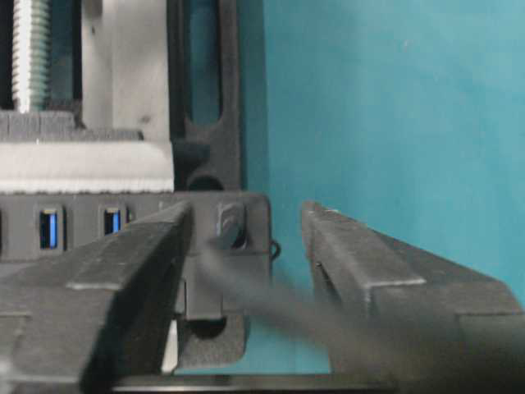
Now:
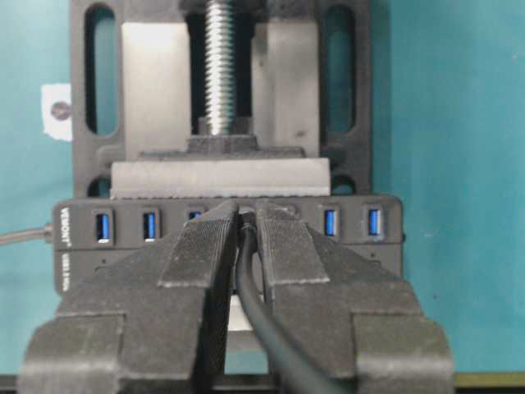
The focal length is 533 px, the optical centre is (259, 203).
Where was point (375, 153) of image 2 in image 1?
[248, 152]
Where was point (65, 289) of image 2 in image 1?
out of view
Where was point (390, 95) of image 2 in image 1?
[264, 84]
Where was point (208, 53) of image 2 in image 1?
[17, 7]
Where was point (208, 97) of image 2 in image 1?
[15, 63]
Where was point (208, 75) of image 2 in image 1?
[16, 35]
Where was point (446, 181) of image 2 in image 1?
[333, 187]
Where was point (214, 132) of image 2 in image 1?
[22, 110]
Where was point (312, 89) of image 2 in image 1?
[161, 64]
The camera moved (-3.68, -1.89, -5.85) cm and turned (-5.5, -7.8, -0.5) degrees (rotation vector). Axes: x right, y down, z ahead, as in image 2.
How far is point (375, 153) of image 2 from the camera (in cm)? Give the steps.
Match in image 1: (248, 152)
Lens distortion: small
With the camera's turn undone = (248, 152) rotated by (5.5, 7.8, 0.5) degrees = (322, 99)
Parallax in y = 99 - 153 = -54 px
Pixels from centre = 99 - 203 = -104 px
Depth = (focal length × move down - pixels from centre × move ahead) / parallax = (533 × (-1.89) - (-104) × (-5.85)) / (-54) = (-1007.37 - 608.4) / (-54) = -1615.77 / (-54) = 29.9 cm
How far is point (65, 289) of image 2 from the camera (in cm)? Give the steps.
Match in image 1: out of view, so can't triangulate
Depth by eye ≈ 24.2 cm
